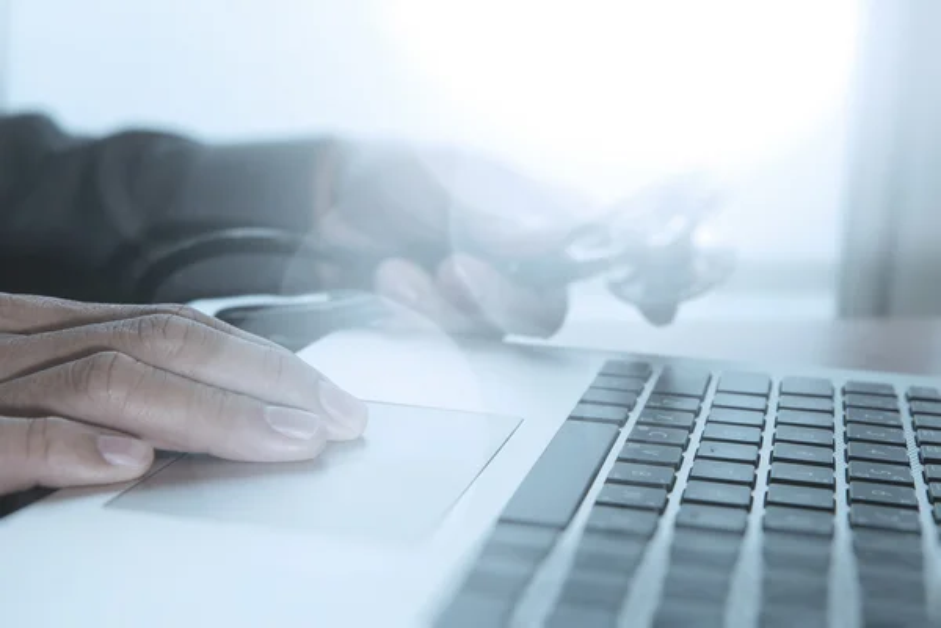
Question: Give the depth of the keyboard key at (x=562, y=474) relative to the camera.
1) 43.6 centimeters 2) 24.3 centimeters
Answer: 1

